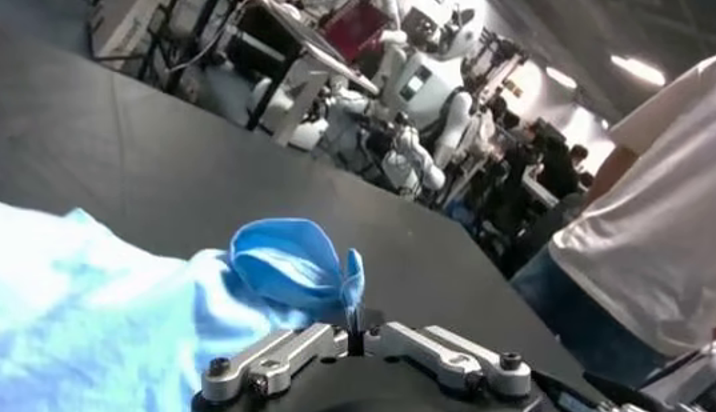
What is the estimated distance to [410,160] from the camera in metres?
1.784

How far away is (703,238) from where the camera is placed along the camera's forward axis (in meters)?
0.840

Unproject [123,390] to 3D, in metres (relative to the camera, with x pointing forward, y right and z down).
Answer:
(0.212, -0.119, 0.093)

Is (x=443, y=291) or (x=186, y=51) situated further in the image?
(x=186, y=51)

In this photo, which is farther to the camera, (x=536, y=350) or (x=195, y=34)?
(x=195, y=34)

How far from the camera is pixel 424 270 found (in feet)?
1.923

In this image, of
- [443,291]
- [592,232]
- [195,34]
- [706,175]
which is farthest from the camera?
[195,34]

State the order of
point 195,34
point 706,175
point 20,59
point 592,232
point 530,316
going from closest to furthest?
point 20,59 < point 530,316 < point 706,175 < point 592,232 < point 195,34

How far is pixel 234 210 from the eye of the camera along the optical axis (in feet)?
1.334

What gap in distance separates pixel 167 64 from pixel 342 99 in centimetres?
89.0

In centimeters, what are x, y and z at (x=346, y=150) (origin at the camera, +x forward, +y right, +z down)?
(374.5, -10.8, -47.5)

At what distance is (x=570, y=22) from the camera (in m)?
5.897

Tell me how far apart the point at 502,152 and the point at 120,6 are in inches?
119.36

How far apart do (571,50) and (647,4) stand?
1.005 metres

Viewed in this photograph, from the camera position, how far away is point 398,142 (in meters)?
1.674

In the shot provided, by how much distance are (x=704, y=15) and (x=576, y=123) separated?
5.273 ft

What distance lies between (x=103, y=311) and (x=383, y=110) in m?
1.951

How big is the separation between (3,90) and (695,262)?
106.7cm

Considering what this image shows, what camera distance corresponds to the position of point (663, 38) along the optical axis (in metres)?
5.244

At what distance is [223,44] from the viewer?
3.855 metres

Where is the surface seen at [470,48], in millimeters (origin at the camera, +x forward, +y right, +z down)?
(1926, 481, -678)

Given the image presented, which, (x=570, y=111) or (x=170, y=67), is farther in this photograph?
(x=570, y=111)

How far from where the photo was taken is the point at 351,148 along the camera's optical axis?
12.138 feet
